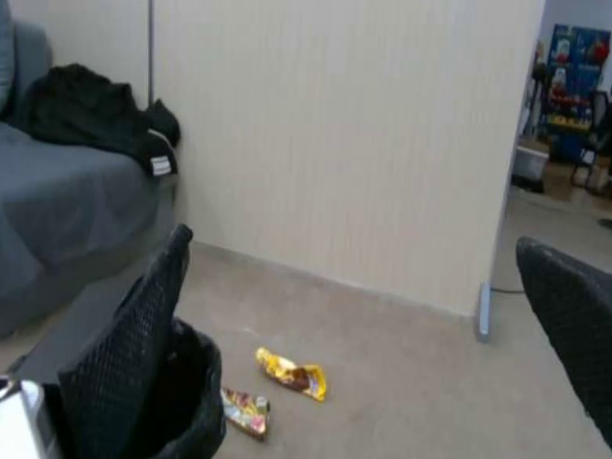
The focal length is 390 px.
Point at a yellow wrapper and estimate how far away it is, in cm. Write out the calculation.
Location: (306, 379)
Opposite edges: (255, 355), (326, 386)
Apparent size = sqrt((326 - 255)**2 + (386 - 355)**2) = 77 px
Physical size ~ 18.3 cm
Depth = focal length * physical size / apparent size = 390 * 18.3 / 77 = 92.7 cm
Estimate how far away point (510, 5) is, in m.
1.159
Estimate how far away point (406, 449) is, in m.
0.822
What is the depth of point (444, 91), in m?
1.250
